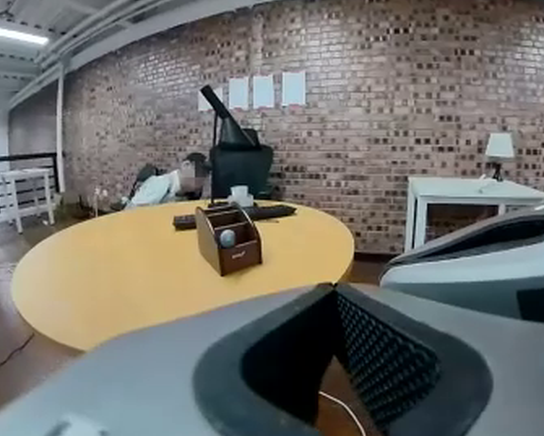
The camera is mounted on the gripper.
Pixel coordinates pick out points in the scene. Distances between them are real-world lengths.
(1) Distance between the spot at pixel (317,70) and the spot at pixel (346,130) please
Solution: Roughly 1.9 feet.
(2) How much distance separates the camera from the spot at pixel (468,244)?
Solution: Roughly 0.3 feet.
(3) Distance of the spot at pixel (346,130) from camera < 3 feet? True or false?
Solution: False.
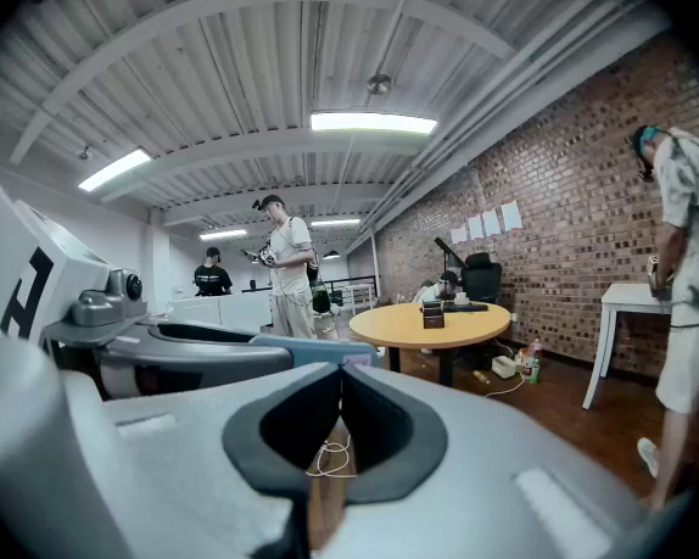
(4) Distance between the spot at pixel (505,238) and the spot at pixel (249,133) please
Solution: Roughly 11.2 feet.
(5) How much distance separates the camera from the spot at pixel (249,133)?
Solution: Roughly 5.8 feet.
(6) Distance of the spot at pixel (194,356) from camera < 0.091 feet? True or false?
Solution: False.
